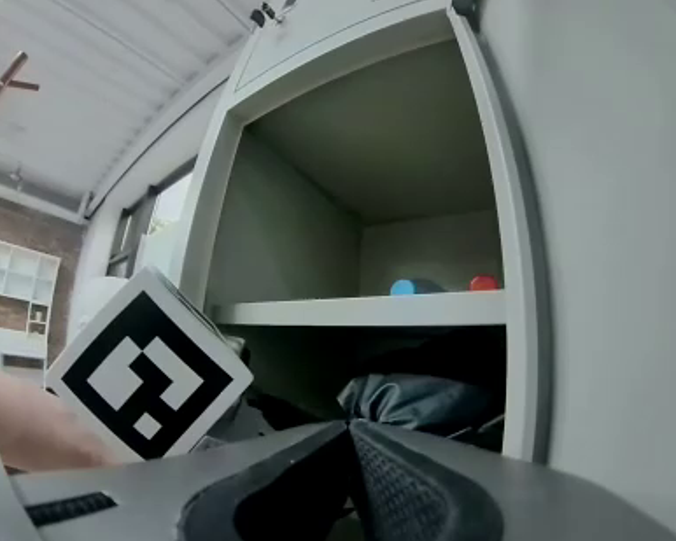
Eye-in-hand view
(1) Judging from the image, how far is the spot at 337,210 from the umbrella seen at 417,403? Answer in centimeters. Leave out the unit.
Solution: 42.2
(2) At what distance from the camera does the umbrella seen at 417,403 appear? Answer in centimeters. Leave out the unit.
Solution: 16.1
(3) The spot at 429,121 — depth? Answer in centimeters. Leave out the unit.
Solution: 29.2
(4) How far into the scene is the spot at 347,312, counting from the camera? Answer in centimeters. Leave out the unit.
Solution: 19.1
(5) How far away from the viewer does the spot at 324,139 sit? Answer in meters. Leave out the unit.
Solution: 0.338
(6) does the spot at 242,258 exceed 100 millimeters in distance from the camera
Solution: yes
